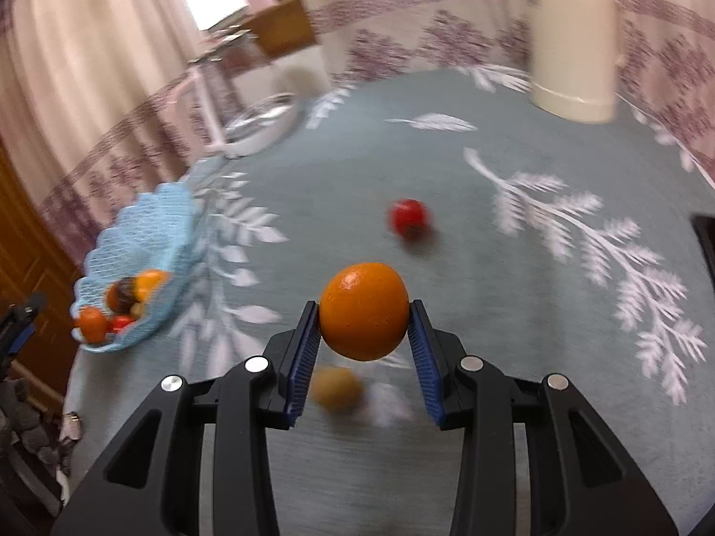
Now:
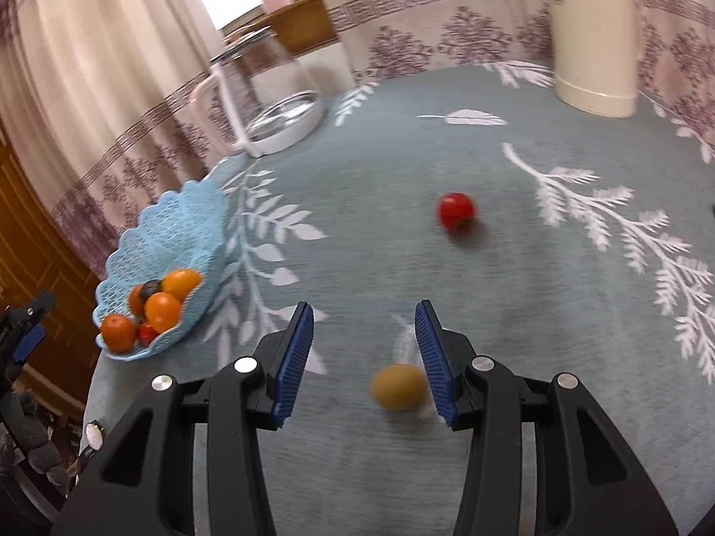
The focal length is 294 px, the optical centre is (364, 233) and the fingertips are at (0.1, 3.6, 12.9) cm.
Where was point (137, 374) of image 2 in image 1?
[110, 367]
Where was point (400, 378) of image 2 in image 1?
[337, 380]
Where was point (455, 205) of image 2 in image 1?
[406, 211]
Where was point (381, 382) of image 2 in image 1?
[315, 382]
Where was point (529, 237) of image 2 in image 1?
[481, 245]
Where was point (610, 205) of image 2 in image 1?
[573, 213]
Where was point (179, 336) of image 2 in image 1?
[148, 331]
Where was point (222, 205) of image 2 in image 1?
[195, 206]
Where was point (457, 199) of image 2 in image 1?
[410, 205]
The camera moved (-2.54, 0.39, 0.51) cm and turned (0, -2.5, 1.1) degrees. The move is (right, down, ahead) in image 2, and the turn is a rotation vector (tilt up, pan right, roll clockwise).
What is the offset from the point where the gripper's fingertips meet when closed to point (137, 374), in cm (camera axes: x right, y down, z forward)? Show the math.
Same point in image 1: (110, 367)
Lens distortion: too large to triangulate
Depth ≈ 20.2 cm
Right of the camera ≈ -22.7 cm
Down from the camera ≈ 14.1 cm
From the fingertips = (right, down, depth) - fingertips = (-22.7, 14.1, 20.2) - (0.1, 3.6, 12.9) = (-22.8, 10.5, 7.3) cm
Is that point where the fingertips would close? no
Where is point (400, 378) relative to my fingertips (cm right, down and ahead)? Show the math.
Same point in image 1: (337, 380)
Lens distortion: too large to triangulate
Depth ≈ 13.3 cm
Right of the camera ≈ 1.8 cm
Down from the camera ≈ 7.2 cm
From the fingertips = (right, down, depth) - fingertips = (1.8, 7.2, 13.3) - (0.1, 3.6, 12.9) = (1.7, 3.6, 0.4) cm
Is that point where the fingertips would close? no
